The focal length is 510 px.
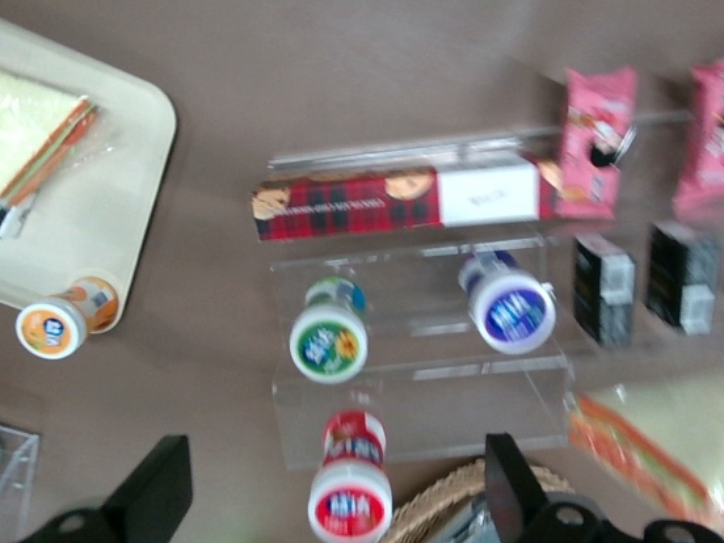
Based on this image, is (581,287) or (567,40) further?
(567,40)

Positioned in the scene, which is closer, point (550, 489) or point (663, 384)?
point (663, 384)

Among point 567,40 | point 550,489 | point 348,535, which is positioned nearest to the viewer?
point 348,535

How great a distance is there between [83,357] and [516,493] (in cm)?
56.7

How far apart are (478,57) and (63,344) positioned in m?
0.459

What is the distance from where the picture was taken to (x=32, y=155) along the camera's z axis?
0.448 m

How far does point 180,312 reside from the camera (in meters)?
0.540

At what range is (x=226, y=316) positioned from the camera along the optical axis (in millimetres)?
540

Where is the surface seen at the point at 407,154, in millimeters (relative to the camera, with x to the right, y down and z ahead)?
(43, -113, 482)

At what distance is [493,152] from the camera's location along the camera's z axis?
47.3 centimetres

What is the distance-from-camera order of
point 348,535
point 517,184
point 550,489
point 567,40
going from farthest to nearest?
point 550,489
point 567,40
point 517,184
point 348,535

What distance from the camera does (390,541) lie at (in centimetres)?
55.6

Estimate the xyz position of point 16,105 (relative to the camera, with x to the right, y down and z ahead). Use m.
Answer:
(-0.298, -0.144, 0.438)

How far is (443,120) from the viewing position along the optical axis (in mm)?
473

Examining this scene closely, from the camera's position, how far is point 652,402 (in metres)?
0.360

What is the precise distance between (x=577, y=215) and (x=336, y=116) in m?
0.238

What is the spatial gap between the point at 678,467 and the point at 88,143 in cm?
55.1

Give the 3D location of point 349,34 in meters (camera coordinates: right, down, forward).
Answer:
(-0.011, -0.215, 0.454)

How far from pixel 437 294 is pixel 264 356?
0.199 metres

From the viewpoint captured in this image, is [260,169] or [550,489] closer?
[260,169]

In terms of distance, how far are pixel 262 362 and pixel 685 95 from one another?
49.9 centimetres

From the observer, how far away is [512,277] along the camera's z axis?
0.345m

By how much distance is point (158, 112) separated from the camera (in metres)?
0.477
